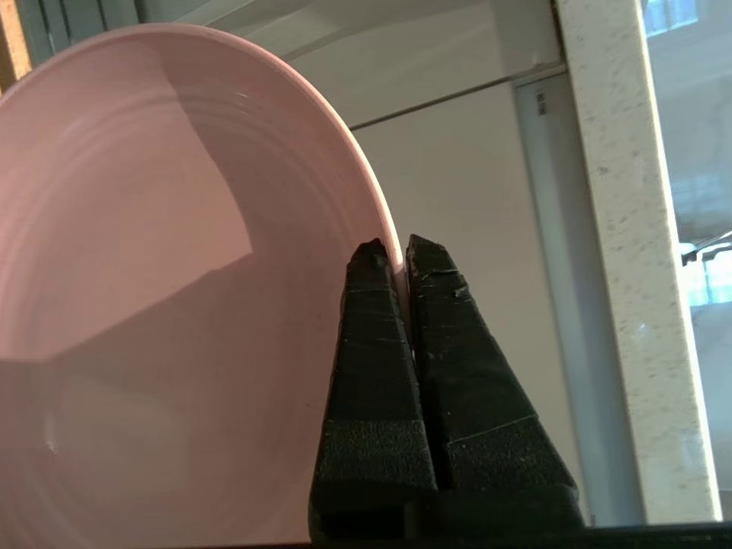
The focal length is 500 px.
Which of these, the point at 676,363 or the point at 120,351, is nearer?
the point at 120,351

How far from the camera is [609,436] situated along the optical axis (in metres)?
0.321

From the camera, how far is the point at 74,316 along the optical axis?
0.193m

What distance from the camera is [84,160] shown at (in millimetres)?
186

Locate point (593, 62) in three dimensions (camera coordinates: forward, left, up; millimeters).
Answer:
(276, -126, 117)

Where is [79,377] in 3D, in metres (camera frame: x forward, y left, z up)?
(0.188, 0.110, -0.040)

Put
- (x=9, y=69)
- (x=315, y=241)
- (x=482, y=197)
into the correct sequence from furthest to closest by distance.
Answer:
(x=482, y=197)
(x=9, y=69)
(x=315, y=241)

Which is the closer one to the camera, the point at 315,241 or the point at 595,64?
the point at 315,241

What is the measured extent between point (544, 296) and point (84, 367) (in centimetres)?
26.6

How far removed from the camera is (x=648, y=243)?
0.905 feet

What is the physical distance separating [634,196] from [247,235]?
21.8cm

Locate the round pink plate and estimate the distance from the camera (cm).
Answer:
[105, 305], 19.1 cm

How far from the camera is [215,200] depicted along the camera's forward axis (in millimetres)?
177

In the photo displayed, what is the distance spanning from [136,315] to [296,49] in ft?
0.865

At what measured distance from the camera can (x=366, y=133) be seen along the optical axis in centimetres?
36.8

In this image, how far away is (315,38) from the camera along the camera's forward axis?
1.200ft

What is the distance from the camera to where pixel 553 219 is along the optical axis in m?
0.317

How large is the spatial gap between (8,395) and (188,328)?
7.8 cm
